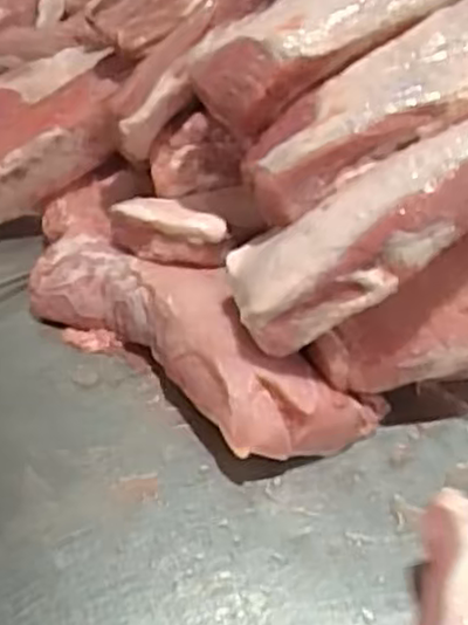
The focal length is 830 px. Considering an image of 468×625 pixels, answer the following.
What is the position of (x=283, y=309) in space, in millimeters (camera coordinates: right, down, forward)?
(40, -2, 661)

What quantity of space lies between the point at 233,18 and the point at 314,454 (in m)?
0.472

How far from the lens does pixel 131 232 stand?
0.847 m

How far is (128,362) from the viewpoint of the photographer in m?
0.822

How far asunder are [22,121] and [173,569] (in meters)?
0.626

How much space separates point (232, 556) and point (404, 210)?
29.7cm

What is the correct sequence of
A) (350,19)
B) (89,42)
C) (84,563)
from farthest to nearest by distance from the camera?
(89,42)
(350,19)
(84,563)

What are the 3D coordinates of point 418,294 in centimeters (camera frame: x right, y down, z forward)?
(15.6, -1.5, 69.2)

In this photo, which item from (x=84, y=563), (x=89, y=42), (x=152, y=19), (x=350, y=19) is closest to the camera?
(x=84, y=563)

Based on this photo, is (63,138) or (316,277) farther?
(63,138)

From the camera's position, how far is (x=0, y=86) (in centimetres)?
112.8

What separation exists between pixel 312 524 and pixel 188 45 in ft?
1.632

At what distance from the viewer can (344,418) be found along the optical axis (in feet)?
2.264

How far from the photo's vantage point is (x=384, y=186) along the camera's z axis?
658mm

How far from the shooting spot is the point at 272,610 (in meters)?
0.579

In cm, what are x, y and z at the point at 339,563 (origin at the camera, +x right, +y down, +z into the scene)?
(7.9, 18.8, 60.9)

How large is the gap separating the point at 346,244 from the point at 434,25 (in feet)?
0.794

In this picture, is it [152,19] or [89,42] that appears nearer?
[152,19]

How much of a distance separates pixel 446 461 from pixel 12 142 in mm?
610

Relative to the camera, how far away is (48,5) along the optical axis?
4.428ft

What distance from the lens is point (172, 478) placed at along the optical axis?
68.4cm

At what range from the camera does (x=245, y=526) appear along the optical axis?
64.4 centimetres

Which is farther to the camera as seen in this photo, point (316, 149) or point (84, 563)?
point (316, 149)
